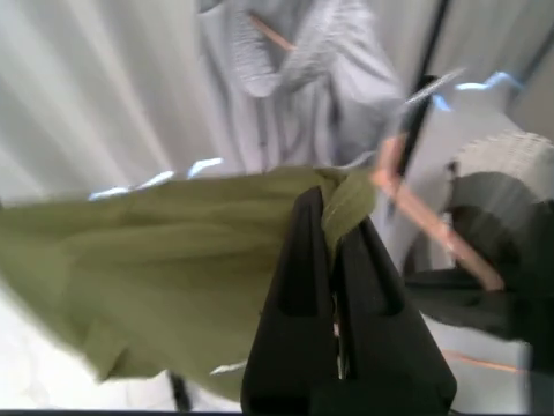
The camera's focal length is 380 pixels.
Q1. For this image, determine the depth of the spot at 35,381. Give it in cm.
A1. 114.9 cm

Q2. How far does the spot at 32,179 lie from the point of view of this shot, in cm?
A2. 126.3 cm

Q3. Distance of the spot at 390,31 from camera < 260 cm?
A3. Yes

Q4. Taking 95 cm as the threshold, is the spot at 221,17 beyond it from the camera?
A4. No

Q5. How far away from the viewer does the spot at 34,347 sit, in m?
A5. 1.208 m

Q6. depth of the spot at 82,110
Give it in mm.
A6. 1179 mm

